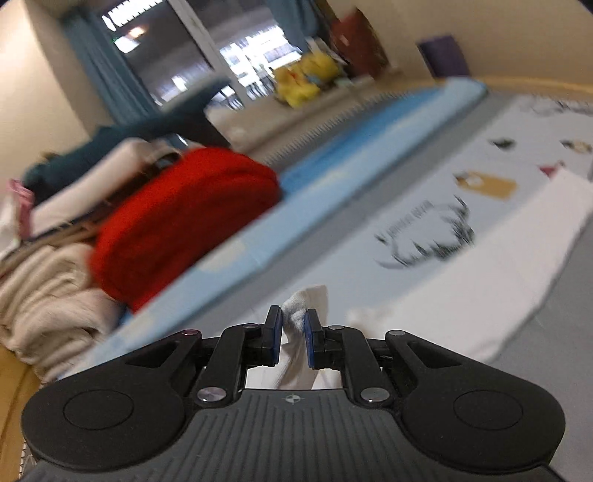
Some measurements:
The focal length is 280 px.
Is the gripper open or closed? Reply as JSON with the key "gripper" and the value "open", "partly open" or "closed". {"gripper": "partly open"}
depth from camera for the white garment at (x=481, y=270)
Use a full sentence. The distance from the camera to the white garment at (x=481, y=270) is 29 cm.
Give me the depth of the spot at pixel (x=346, y=78). Use a full sentence. The spot at pixel (x=346, y=78) sits 120 cm from the camera.
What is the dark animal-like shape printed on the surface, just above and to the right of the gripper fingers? It is a drawing of a pair of antlers, like a deer's.
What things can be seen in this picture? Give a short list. gripper, white cloth, stack of folded fabrics, printed cloth surface, window, curtains, yellow plush-like item
